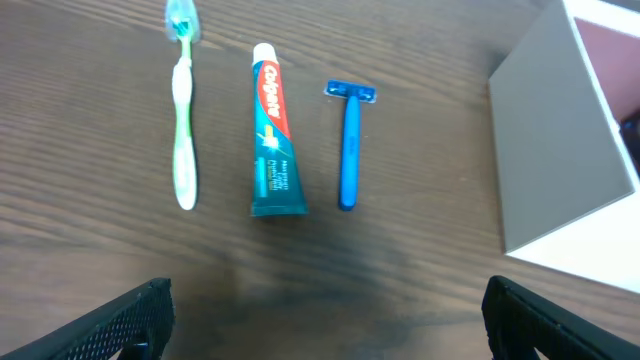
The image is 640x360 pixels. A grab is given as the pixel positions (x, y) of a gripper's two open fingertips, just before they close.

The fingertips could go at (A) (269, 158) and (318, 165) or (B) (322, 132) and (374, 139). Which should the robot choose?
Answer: B

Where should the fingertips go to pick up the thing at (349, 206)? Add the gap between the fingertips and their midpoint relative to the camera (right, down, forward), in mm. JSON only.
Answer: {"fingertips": [[326, 148], [370, 156]], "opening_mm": 34, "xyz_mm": [20, -21, 240]}

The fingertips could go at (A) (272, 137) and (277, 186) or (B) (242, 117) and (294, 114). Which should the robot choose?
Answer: B

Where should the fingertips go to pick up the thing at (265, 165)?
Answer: [[238, 123], [301, 126]]

